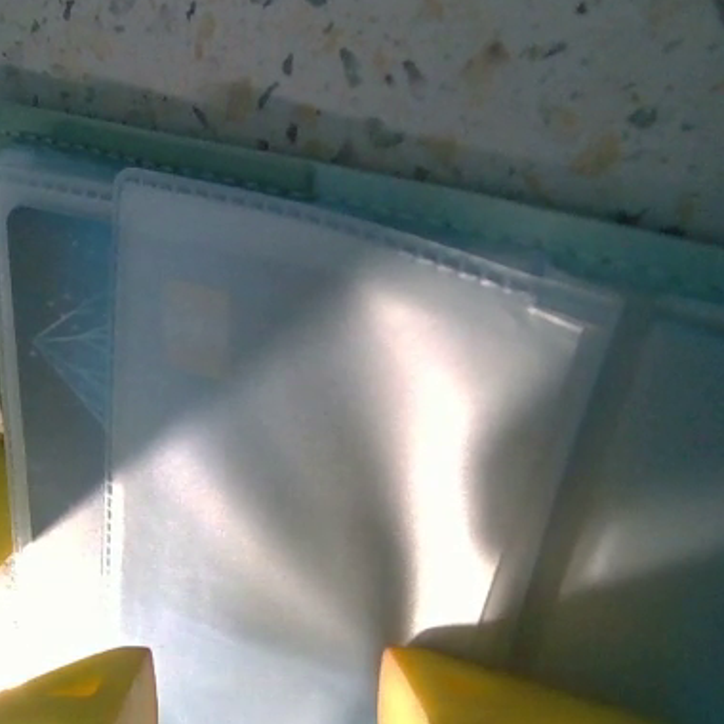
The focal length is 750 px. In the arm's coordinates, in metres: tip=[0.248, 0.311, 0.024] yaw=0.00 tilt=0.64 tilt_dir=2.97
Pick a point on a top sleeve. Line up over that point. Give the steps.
Top sleeve: at (294, 477)
Where the gripper would land: (294, 659)
Offset right in the image ≈ 0.000 m
Offset up in the image ≈ 0.027 m
Image right, in the arm's axes = (cos(yaw), sin(yaw)) = (cos(0.00), sin(0.00)) = (1.000, 0.000)
Image up, in the arm's axes = (-sin(yaw), cos(yaw)) = (0.000, 1.000)
Move = offset right × image right + offset up × image up = 0.000 × (1.000, 0.000) + 0.027 × (0.000, 1.000) = (0.000, 0.027) m
Target = tip + move = (0.248, 0.311) + (0.000, 0.027) = (0.248, 0.338) m
Distance to move = √(0.000² + 0.027²) = 0.027 m
Lined up to begin with (within 0.02 m)? 0.027 ≥ 0.02, so no
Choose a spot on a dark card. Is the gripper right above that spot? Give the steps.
Dark card: at (56, 324)
Where the gripper would land: (294, 659)
Offset right in the image ≈ -0.036 m
Offset up in the image ≈ 0.041 m
Image right, in the arm's axes = (cos(yaw), sin(yaw)) = (cos(0.00), sin(0.00)) = (1.000, 0.000)
Image up, in the arm's axes = (-sin(yaw), cos(yaw)) = (0.000, 1.000)
Move = offset right × image right + offset up × image up = -0.036 × (1.000, 0.000) + 0.041 × (0.000, 1.000) = (-0.036, 0.041) m
Target = tip + move = (0.248, 0.311) + (-0.036, 0.041) = (0.212, 0.352) m
Distance to move = √((-0.036)² + 0.041²) = 0.055 m
Lined up (within 0.02 m)? 0.055 ≥ 0.02, so no
